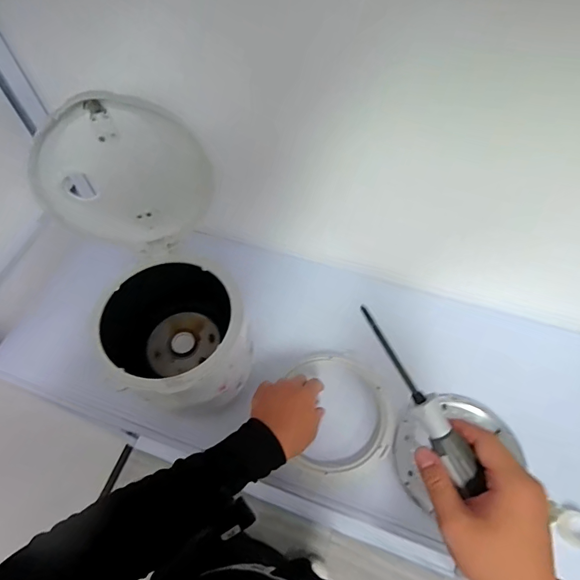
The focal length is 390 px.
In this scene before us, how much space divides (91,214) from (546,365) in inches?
30.70

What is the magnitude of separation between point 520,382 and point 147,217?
0.697 m

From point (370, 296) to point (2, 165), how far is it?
81.3 centimetres

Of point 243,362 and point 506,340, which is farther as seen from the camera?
point 506,340

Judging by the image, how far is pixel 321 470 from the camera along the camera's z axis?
0.550 metres

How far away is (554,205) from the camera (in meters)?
0.706

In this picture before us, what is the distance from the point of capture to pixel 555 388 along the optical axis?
69.1 cm

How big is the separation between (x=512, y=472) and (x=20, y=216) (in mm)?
1008

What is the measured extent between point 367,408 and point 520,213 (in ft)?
1.504

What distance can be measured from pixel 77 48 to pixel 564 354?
3.273 ft

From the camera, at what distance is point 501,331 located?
75.4 cm

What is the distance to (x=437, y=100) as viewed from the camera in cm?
72.7

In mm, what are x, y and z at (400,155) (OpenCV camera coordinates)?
(210, -257, 778)

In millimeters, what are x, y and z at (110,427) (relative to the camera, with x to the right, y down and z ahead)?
(-353, 272, 730)

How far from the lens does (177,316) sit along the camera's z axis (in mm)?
623

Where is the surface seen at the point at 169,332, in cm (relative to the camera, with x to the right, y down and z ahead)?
(-19.2, 7.0, 60.1)

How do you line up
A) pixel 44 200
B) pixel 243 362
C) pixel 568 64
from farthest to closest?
pixel 568 64 > pixel 243 362 > pixel 44 200

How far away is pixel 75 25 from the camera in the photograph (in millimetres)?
657

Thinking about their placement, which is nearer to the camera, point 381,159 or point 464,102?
point 464,102

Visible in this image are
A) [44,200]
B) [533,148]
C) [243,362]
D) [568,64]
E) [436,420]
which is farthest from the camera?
[533,148]

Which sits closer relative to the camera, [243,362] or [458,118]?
[243,362]

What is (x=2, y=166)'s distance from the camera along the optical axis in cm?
79.4

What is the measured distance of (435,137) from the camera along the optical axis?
0.754 meters
